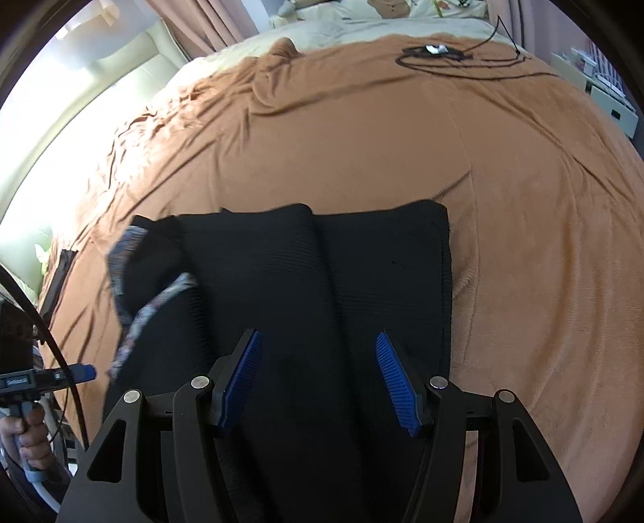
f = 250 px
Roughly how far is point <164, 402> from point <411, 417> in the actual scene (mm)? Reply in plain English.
approx 80 millimeters
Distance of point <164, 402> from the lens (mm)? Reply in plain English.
Estimated at 65 millimeters.
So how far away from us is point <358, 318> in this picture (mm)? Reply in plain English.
140 millimeters, roughly.
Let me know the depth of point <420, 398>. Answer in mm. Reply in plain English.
Estimated at 68 millimeters.
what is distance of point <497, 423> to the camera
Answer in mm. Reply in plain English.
The camera is 51 millimeters from point <497, 423>.
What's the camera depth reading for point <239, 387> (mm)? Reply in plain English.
Roughly 79 millimeters from the viewpoint.
